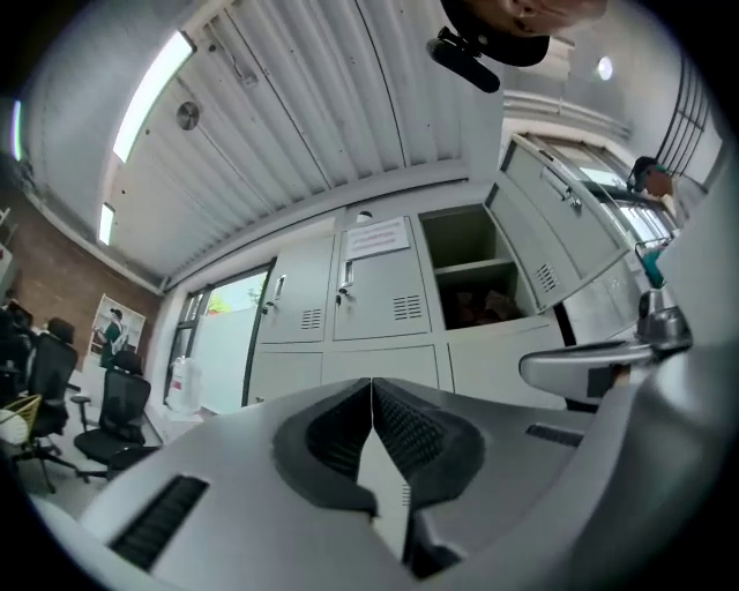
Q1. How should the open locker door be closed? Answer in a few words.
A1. Swing it gently on its hinges

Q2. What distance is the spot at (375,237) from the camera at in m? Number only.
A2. 0.577

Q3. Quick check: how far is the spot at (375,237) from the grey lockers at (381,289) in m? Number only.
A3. 0.203

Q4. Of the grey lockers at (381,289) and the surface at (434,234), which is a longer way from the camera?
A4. surface at (434,234)

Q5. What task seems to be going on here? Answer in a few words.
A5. Opening or using a storage locker

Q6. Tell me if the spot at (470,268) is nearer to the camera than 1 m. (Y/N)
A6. Y.

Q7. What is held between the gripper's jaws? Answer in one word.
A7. Nothing

